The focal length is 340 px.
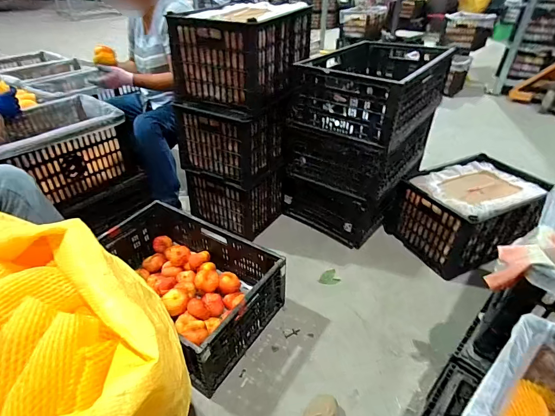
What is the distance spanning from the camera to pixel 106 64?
1476 mm

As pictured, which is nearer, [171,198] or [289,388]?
[289,388]

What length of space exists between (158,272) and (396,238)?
101.1 centimetres

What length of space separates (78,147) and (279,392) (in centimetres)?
120.9

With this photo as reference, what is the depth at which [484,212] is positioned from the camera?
47.10 inches

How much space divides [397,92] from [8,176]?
1.241 m

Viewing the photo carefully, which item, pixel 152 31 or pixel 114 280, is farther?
pixel 152 31

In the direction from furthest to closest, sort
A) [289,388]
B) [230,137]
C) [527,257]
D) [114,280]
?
[230,137], [289,388], [527,257], [114,280]

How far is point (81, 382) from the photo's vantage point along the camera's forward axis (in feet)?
1.028

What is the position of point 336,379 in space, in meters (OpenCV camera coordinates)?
(0.172, 0.510, 0.996)

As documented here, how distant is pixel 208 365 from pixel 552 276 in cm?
79.6

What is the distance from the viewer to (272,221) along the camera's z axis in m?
1.689

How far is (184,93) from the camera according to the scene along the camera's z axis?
1.291 metres

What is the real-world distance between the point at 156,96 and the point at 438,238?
4.692 feet

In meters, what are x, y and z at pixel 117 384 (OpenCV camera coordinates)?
(-0.134, 0.148, 0.272)

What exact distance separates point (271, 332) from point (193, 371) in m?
0.307

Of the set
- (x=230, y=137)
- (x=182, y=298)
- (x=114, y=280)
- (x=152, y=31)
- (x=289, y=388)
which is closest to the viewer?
(x=114, y=280)

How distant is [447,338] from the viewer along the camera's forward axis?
1.076m

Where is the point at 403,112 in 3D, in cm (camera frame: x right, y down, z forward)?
(42.4, -32.0, 118.2)

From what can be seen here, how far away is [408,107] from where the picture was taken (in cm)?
120.3

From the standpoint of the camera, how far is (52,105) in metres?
1.526

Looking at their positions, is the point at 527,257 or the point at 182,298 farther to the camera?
the point at 182,298

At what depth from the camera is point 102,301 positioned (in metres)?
0.351
